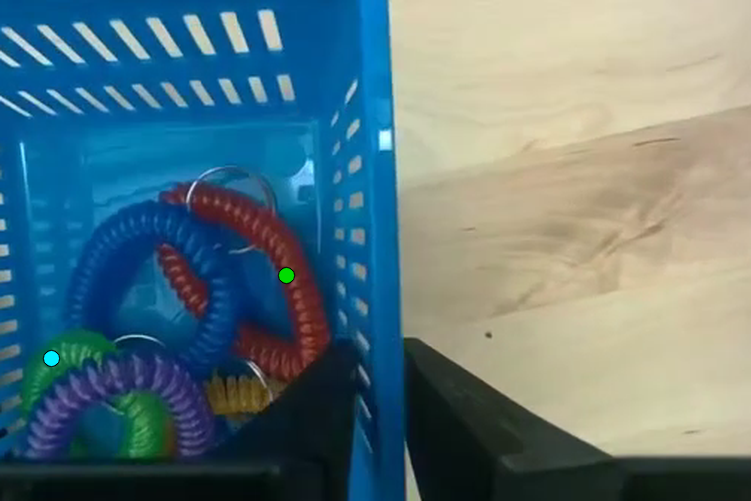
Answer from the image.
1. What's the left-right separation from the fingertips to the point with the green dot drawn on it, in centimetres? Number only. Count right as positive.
-2.4
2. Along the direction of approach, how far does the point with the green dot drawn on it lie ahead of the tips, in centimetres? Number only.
2.9
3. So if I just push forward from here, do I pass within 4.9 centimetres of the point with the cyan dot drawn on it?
No
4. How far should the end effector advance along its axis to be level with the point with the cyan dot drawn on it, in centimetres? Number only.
2.7
